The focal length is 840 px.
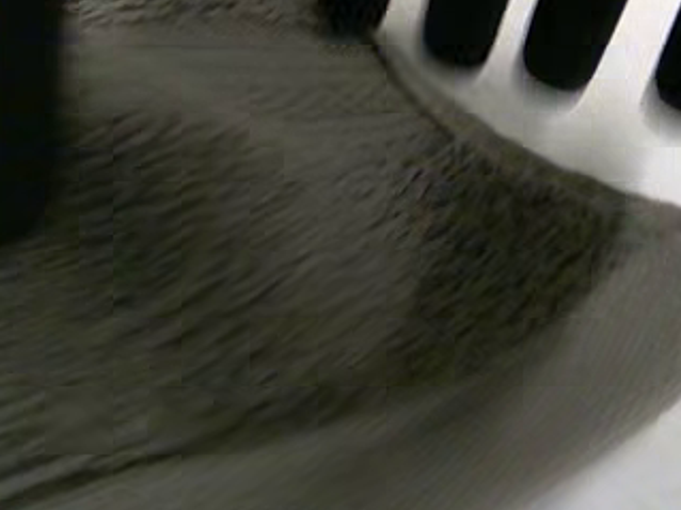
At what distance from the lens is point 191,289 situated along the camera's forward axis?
125mm

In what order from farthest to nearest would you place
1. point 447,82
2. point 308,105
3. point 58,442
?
point 447,82 → point 308,105 → point 58,442

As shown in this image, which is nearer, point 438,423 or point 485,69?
point 438,423

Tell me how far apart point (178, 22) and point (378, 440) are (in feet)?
0.268

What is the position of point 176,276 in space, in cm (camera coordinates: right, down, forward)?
(-2.4, 0.3, 12.5)

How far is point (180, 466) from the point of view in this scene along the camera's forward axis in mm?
109

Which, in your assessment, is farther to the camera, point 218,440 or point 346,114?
point 346,114

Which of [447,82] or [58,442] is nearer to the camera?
[58,442]

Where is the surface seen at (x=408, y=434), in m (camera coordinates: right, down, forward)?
(0.010, 0.026, 0.123)

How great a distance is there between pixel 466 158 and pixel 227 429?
0.226ft

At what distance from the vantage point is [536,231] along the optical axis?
15.8cm

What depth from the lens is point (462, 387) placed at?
0.132 m

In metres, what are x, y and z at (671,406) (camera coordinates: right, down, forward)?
(0.058, 0.026, 0.146)

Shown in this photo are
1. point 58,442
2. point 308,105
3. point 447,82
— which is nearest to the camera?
point 58,442

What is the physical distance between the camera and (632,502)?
0.131m

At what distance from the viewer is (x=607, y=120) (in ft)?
0.633

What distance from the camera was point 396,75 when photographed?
154 millimetres

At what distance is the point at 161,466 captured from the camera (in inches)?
4.27

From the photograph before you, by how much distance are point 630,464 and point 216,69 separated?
0.094m

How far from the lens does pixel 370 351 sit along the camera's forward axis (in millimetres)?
130

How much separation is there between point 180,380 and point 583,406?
0.217ft

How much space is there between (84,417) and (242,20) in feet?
0.259
